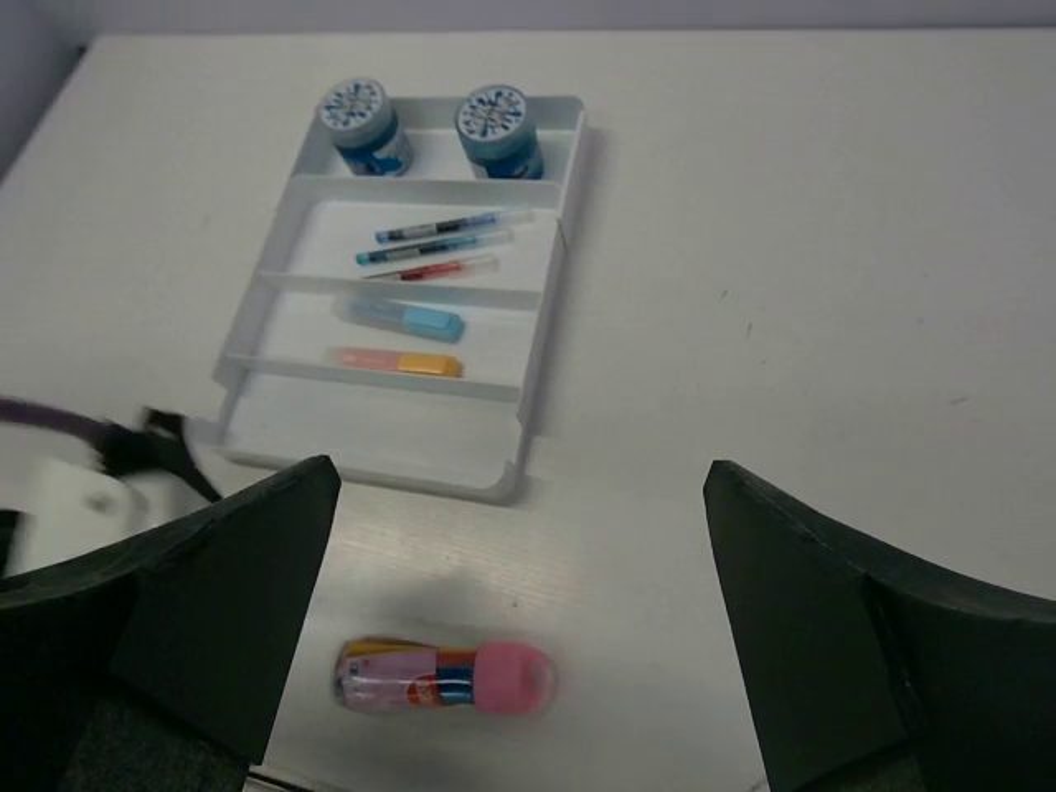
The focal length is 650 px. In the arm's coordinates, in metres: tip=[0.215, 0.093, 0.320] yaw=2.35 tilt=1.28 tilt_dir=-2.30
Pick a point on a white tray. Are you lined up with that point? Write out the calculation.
White tray: at (446, 436)
Where the gripper would land, going straight down: (627, 602)
Error right in the picture ≈ -0.134 m
Error up in the picture ≈ 0.124 m
Picture right, in the arm's axes = (cos(yaw), sin(yaw)) = (cos(2.35), sin(2.35)) = (-0.703, 0.711)
Picture up, in the arm's axes = (-sin(yaw), cos(yaw)) = (-0.711, -0.703)
Move = error right × picture right + error up × picture up = -0.134 × (-0.703, 0.711) + 0.124 × (-0.711, -0.703) = (0.006, -0.182) m
Target = tip + move = (0.215, 0.093) + (0.006, -0.182) = (0.221, -0.089) m
Distance to move = √(0.006² + (-0.182)²) = 0.182 m
Lined up (within 0.02 m)? 0.182 ≥ 0.02, so no
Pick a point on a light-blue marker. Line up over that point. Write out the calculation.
Light-blue marker: at (456, 243)
Where the gripper would land, going straight down: (627, 602)
Error right in the picture ≈ -0.136 m
Error up in the picture ≈ 0.301 m
Picture right, in the arm's axes = (cos(yaw), sin(yaw)) = (cos(2.35), sin(2.35)) = (-0.703, 0.711)
Picture up, in the arm's axes = (-sin(yaw), cos(yaw)) = (-0.711, -0.703)
Move = error right × picture right + error up × picture up = -0.136 × (-0.703, 0.711) + 0.301 × (-0.711, -0.703) = (-0.118, -0.308) m
Target = tip + move = (0.215, 0.093) + (-0.118, -0.308) = (0.097, -0.215) m
Distance to move = √((-0.118)² + (-0.308)²) = 0.330 m
Lined up before moving (within 0.02 m)? 0.330 ≥ 0.02, so no
